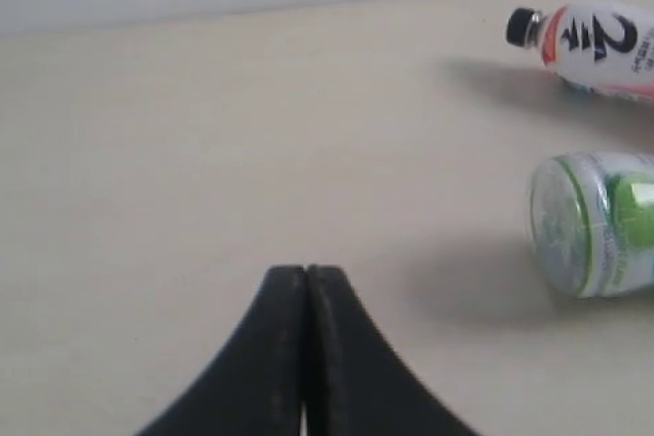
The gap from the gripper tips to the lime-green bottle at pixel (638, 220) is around 9.7 inches.
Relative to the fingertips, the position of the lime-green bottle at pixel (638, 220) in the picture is higher.
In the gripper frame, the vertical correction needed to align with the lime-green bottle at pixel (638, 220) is 2.9 inches down.
